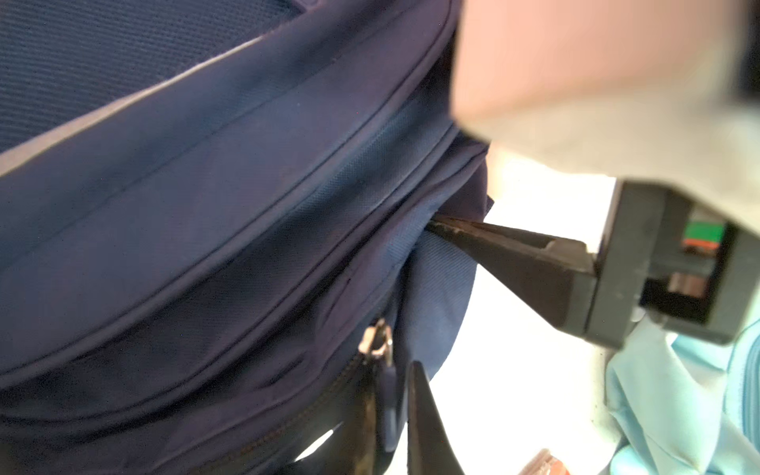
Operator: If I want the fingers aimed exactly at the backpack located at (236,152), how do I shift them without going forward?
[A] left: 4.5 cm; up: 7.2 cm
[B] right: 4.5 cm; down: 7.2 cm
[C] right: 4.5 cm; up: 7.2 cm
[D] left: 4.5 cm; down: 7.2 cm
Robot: [A]
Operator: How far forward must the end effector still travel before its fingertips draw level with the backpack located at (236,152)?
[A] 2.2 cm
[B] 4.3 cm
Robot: [A]
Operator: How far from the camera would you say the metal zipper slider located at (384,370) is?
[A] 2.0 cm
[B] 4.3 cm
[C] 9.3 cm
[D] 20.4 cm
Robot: [C]
